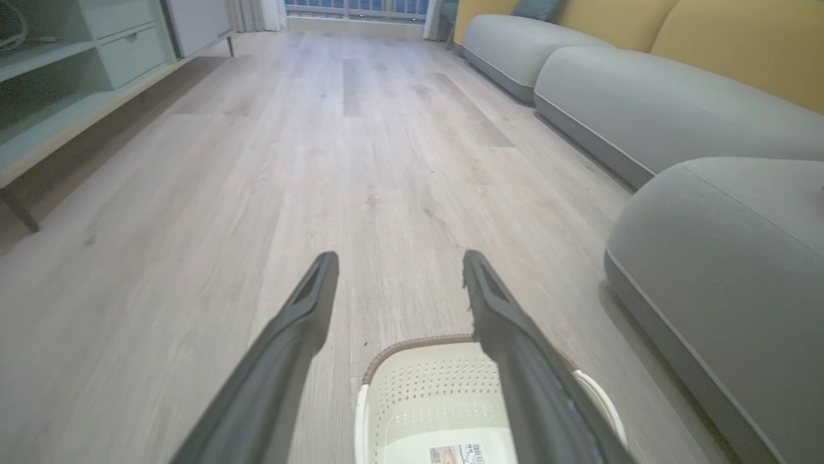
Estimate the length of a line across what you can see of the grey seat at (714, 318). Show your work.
Physical size ≈ 45.4 cm
Opposite edges: (714, 158), (714, 422)
Size in the image = 422 - 158 = 264 px
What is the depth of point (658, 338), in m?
0.585
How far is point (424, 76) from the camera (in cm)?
221.6
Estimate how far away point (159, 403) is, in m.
0.496
